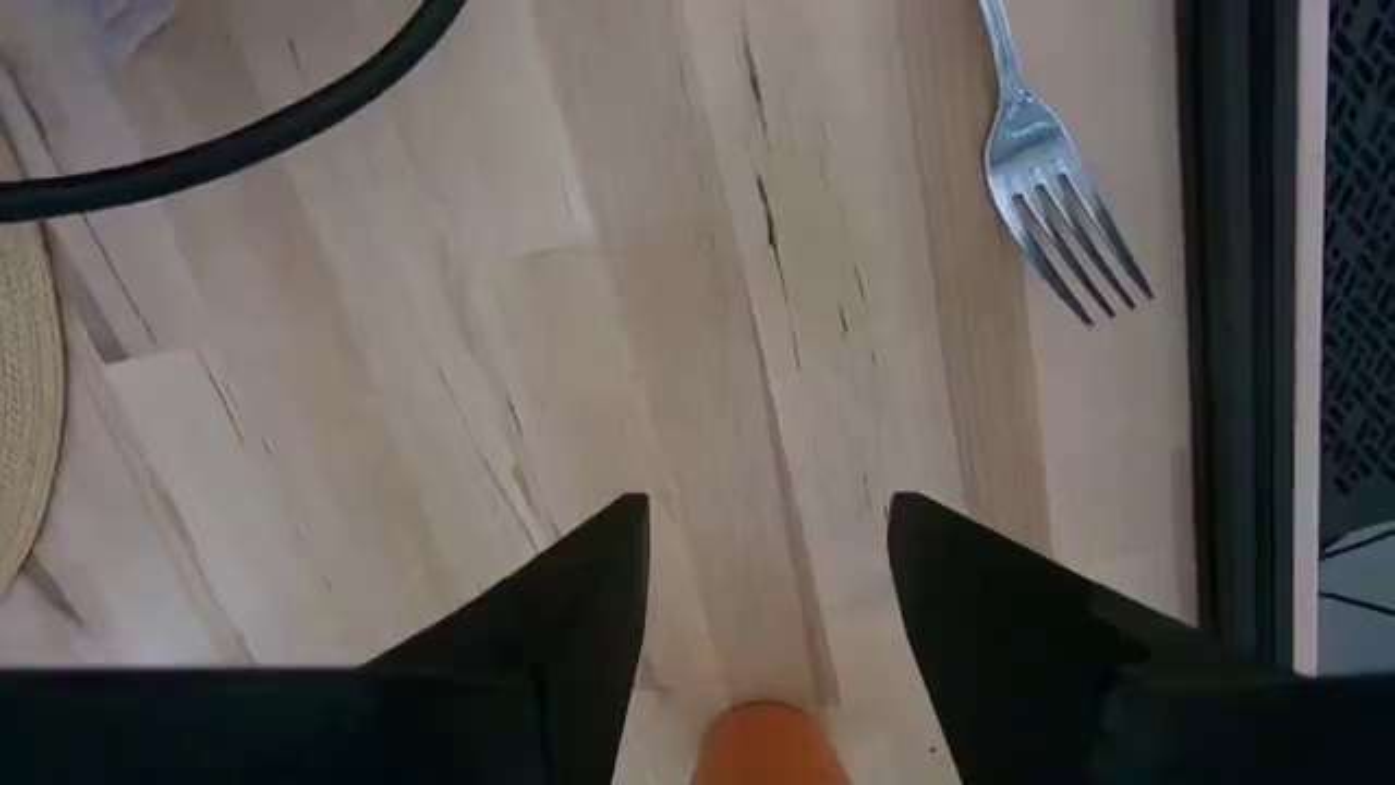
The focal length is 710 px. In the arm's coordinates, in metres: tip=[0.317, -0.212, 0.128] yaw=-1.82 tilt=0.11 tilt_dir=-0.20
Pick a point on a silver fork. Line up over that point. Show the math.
Silver fork: at (1053, 201)
Where the gripper would land: (737, 356)
Error right in the picture ≈ 0.098 m
Error up in the picture ≈ 0.051 m
Picture right, in the arm's axes = (cos(yaw), sin(yaw)) = (cos(-1.82), sin(-1.82)) = (-0.247, -0.969)
Picture up, in the arm's axes = (-sin(yaw), cos(yaw)) = (0.969, -0.247)
Move = error right × picture right + error up × picture up = 0.098 × (-0.247, -0.969) + 0.051 × (0.969, -0.247) = (0.025, -0.108) m
Target = tip + move = (0.317, -0.212) + (0.025, -0.108) = (0.342, -0.320) m
Length of the move = √(0.025² + (-0.108)²) = 0.111 m
Already lined up (within 0.02 m)? 0.111 ≥ 0.02, so no
